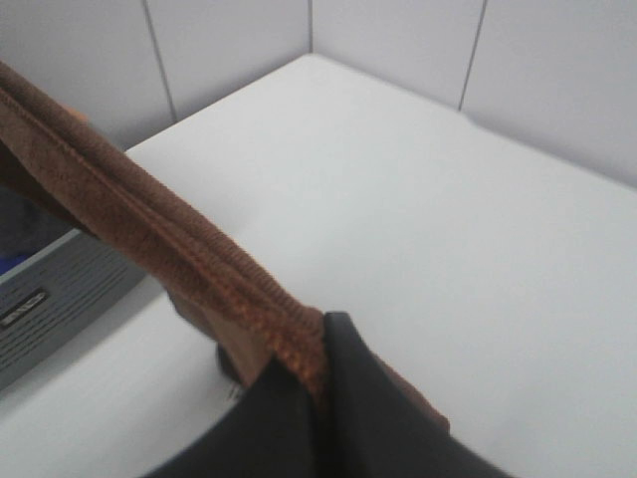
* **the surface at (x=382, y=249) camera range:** 74.3 cm
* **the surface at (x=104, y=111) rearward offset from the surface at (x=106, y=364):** 24.3 cm
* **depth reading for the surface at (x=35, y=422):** 56.5 cm
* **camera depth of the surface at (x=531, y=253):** 73.6 cm
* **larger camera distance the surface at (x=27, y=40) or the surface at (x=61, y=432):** The surface at (x=27, y=40)
